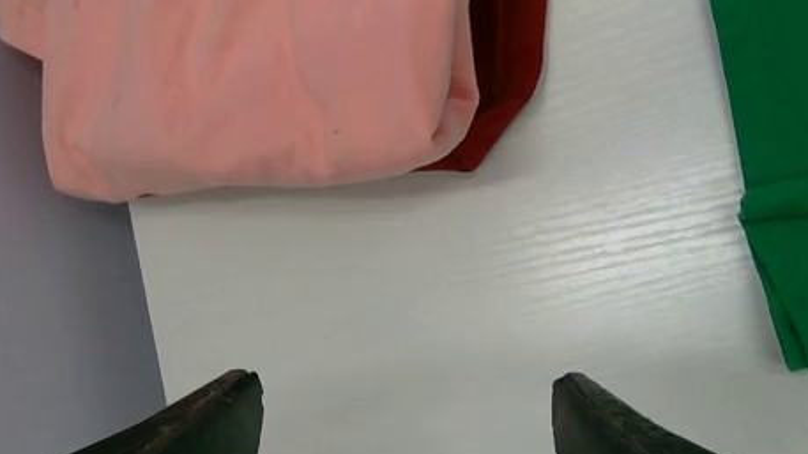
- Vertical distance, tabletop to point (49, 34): 47 mm
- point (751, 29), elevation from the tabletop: 0 mm
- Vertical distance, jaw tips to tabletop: 140 mm
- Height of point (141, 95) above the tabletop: 56 mm
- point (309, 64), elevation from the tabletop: 54 mm
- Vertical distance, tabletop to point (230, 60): 52 mm
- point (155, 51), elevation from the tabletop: 55 mm
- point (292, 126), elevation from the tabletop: 53 mm
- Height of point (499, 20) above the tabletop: 17 mm
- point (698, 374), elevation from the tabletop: 0 mm
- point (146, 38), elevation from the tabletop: 55 mm
